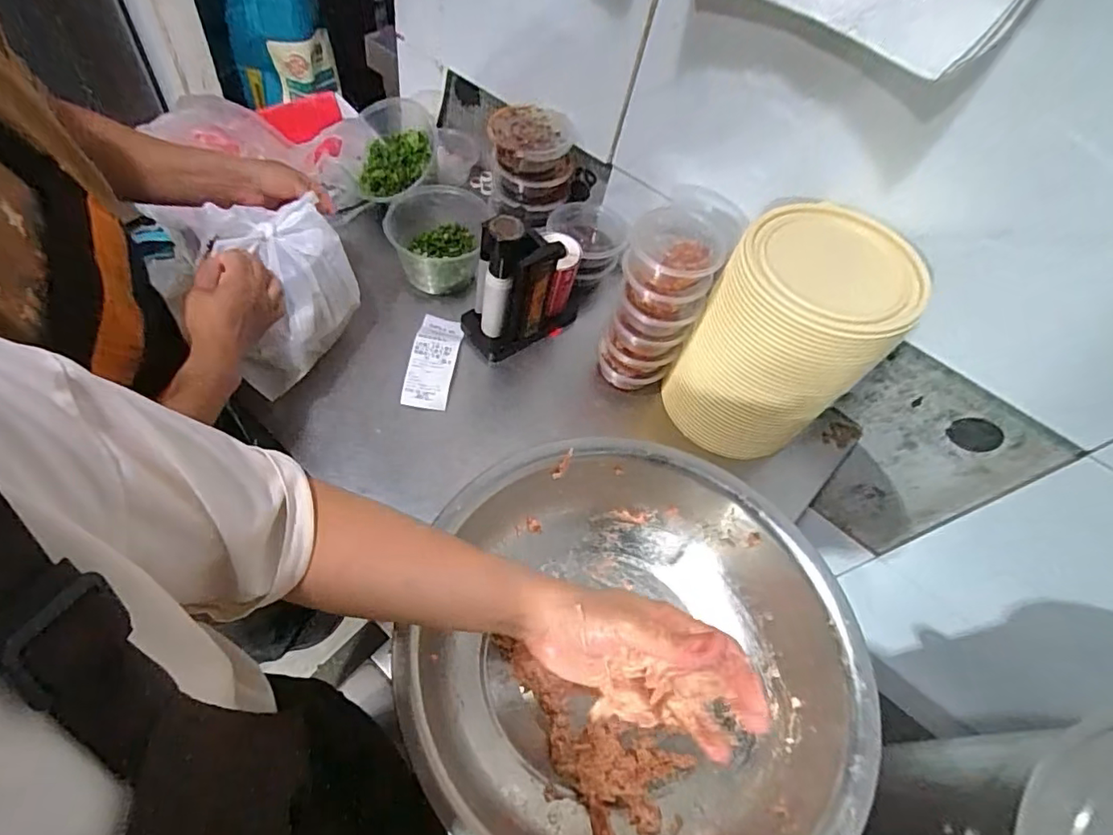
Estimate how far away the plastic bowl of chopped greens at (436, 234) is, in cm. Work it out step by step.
Opposite edges: (437, 184), (437, 297)
True span ~ 15.3 cm
Apparent span = 297 - 184 = 113 px
Focal length ~ 560 px
Distance from the camera = focal length * true span / apparent span = 560 * 15.3 / 113 = 75.8 cm
